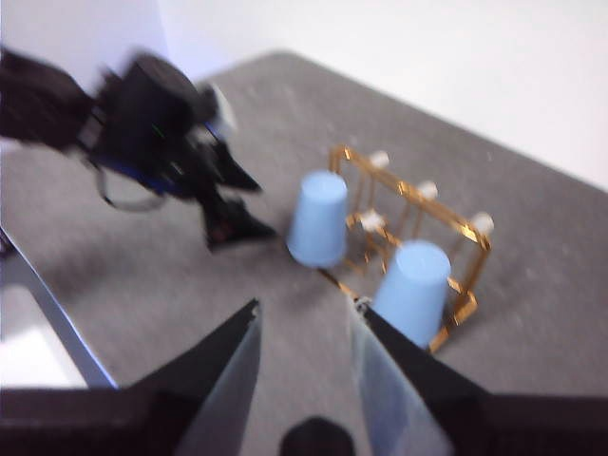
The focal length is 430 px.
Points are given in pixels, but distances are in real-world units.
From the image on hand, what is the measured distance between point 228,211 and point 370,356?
1.255ft

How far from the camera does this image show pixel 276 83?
99.9 cm

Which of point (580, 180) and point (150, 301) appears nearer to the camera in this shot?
point (150, 301)

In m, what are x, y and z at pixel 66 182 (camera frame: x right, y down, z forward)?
(-0.417, -0.075, 0.733)

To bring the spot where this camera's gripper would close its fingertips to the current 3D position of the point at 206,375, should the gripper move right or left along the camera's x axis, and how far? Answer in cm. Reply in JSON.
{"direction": "left", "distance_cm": 2.1}

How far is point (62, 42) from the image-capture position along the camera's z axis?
1268mm

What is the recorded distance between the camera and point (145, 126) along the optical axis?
1.230 ft

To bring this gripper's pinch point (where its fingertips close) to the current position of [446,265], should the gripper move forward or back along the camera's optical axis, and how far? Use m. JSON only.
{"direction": "forward", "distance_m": 0.316}

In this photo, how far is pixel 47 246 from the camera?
2.080 ft

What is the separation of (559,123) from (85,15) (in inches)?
51.00

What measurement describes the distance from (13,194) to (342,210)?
563 mm

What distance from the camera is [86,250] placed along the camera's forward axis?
63.0 cm

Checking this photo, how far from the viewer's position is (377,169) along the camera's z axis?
20.10 inches

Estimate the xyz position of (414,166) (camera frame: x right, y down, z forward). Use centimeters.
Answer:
(19.0, -11.0, 78.9)

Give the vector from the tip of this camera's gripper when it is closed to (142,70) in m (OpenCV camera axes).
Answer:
(-0.139, -0.157, 0.228)

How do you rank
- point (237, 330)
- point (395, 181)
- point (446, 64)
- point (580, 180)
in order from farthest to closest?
point (446, 64) > point (580, 180) > point (395, 181) > point (237, 330)

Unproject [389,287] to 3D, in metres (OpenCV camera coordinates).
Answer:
(0.084, 0.066, 0.464)

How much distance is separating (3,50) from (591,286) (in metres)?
0.730

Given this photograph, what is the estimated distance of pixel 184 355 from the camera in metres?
0.092

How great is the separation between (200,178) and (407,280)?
0.758 ft

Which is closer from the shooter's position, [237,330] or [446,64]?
[237,330]

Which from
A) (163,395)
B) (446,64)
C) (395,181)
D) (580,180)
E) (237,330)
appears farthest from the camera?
(446,64)

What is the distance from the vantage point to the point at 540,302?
586 millimetres

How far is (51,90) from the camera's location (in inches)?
13.68

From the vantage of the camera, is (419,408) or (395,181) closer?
(419,408)

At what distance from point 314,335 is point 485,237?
240 mm

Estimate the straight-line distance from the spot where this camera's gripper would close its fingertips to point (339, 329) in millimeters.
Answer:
442
